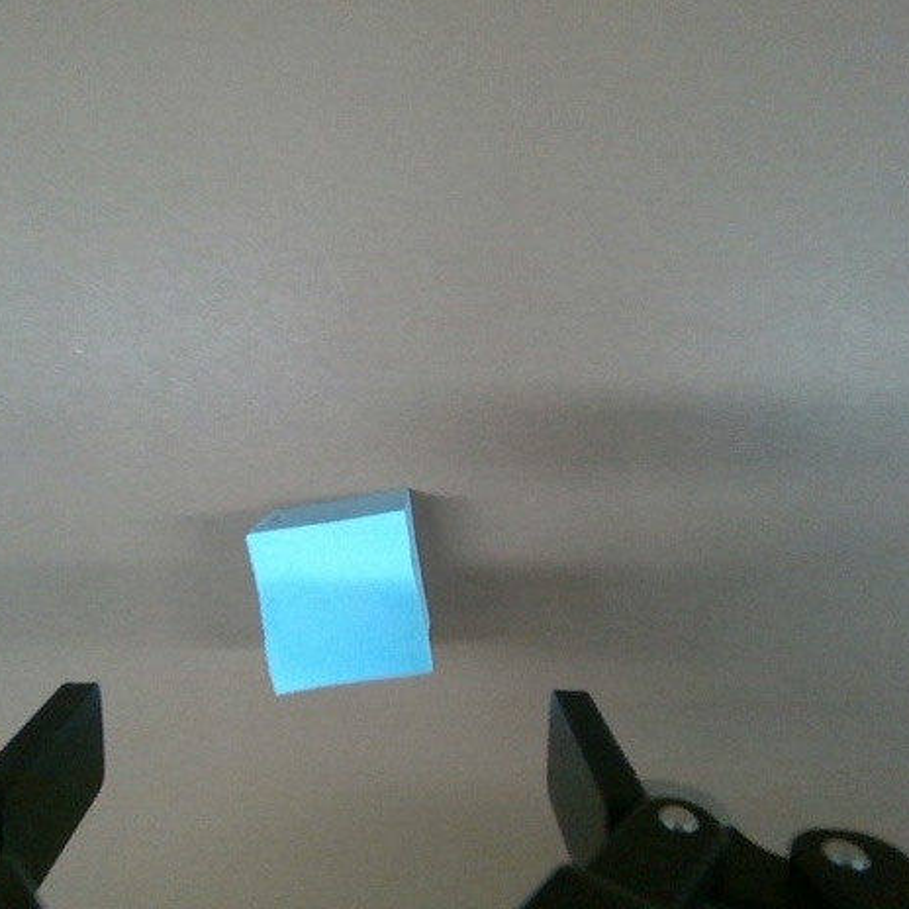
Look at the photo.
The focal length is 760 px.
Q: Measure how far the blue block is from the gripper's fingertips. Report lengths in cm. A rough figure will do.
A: approx. 11 cm
